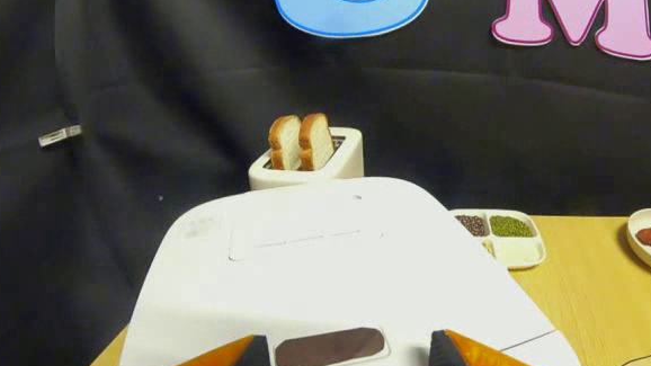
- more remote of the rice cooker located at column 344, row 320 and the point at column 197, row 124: The point at column 197, row 124
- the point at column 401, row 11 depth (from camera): 53.4 centimetres
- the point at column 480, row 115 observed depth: 58.2 centimetres
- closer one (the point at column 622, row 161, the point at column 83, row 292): The point at column 622, row 161
